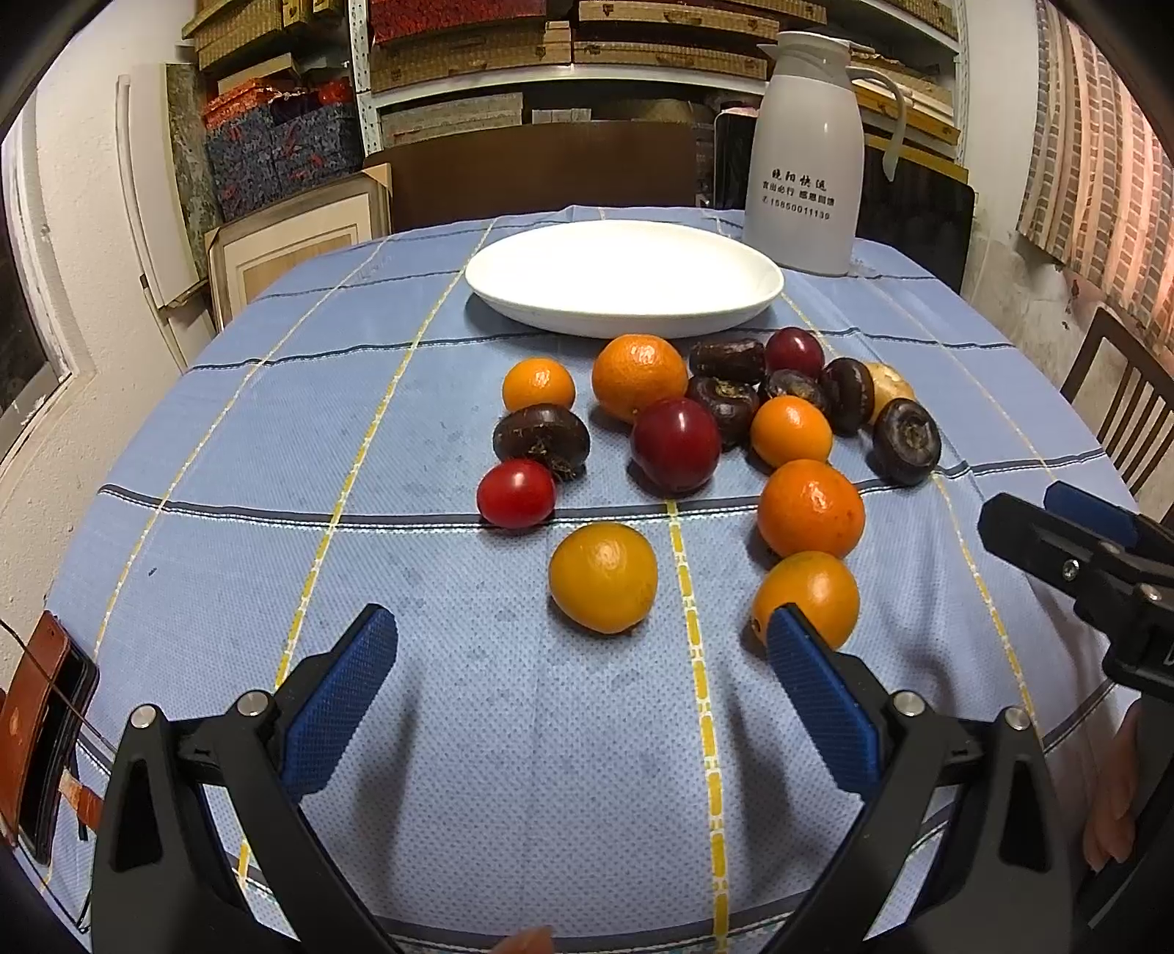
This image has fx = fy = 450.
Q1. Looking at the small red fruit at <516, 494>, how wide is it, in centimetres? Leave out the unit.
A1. 3.2

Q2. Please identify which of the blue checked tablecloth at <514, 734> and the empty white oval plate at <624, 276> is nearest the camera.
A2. blue checked tablecloth

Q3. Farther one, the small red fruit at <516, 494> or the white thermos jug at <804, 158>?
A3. white thermos jug

